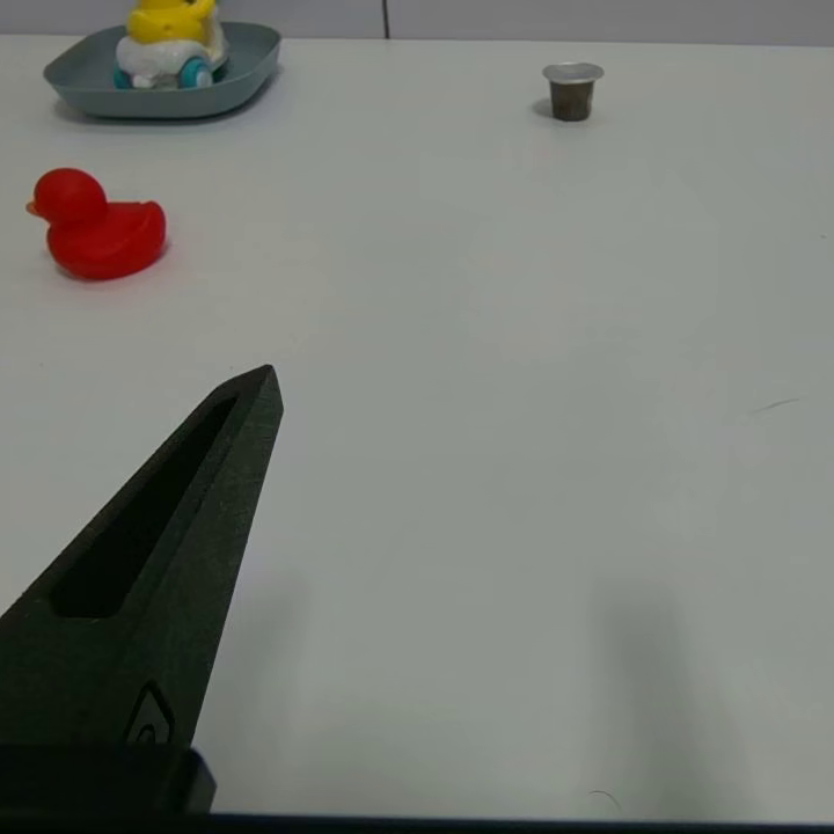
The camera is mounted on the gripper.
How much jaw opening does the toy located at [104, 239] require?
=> approximately 3.5 cm
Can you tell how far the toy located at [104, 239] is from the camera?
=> approximately 32.3 cm
